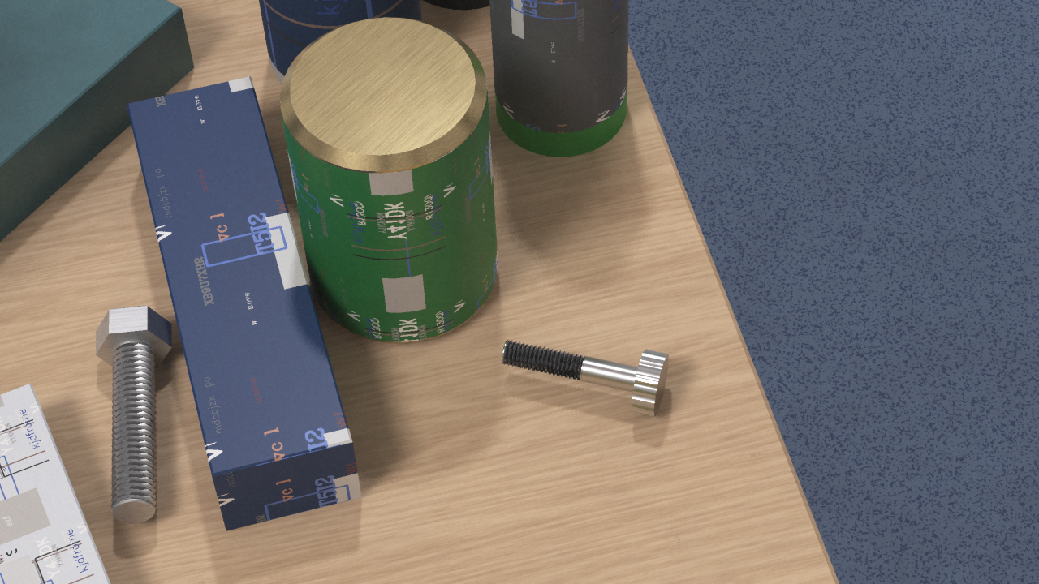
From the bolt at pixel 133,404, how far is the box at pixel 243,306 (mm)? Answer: About 54 millimeters apart.
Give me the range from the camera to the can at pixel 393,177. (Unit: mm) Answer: 774 millimeters, roughly.
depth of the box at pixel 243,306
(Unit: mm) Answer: Maybe 822 millimeters.
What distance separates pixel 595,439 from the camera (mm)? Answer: 828 millimeters from the camera.
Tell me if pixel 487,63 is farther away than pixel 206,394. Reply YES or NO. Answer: YES
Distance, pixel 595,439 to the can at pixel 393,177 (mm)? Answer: The distance is about 131 millimeters.
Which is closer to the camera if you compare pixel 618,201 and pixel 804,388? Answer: Looks like pixel 618,201.
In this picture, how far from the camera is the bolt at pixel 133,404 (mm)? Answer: Roughly 821 millimeters.
